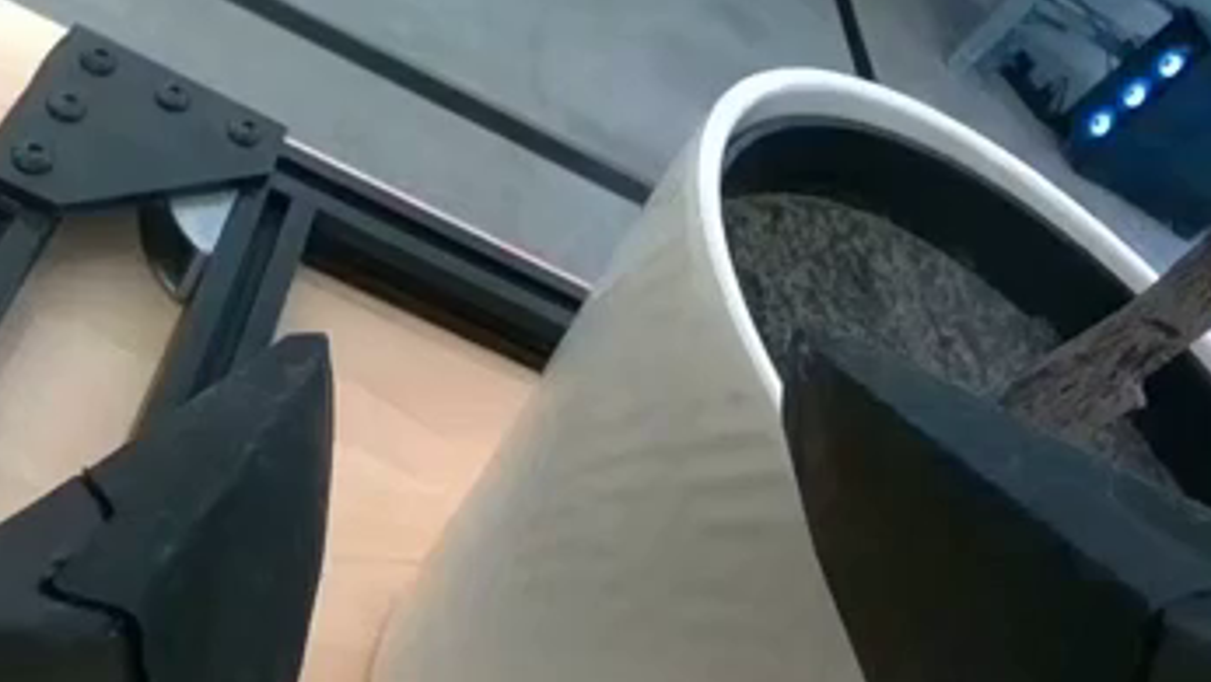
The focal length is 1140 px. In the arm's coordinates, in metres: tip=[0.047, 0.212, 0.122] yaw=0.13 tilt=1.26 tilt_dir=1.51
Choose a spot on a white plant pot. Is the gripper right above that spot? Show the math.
White plant pot: at (729, 459)
Going straight down, the gripper lands: below the picture
Error right in the picture ~ 0.029 m
Error up in the picture ~ 0.007 m
Picture right, in the arm's axes = (cos(yaw), sin(yaw)) = (cos(0.13), sin(0.13)) = (0.992, 0.130)
Picture up, in the arm's axes = (-sin(yaw), cos(yaw)) = (-0.130, 0.992)
Move = error right * picture right + error up * picture up = 0.029 * (0.992, 0.130) + 0.007 * (-0.130, 0.992) = (0.028, 0.011) m
Target = tip + move = (0.047, 0.212) + (0.028, 0.011) = (0.075, 0.223) m
Length of the move = sqrt(0.028**2 + 0.011**2) = 0.030 m
Lined up (within 0.02 m)? 0.030 >= 0.02, so no
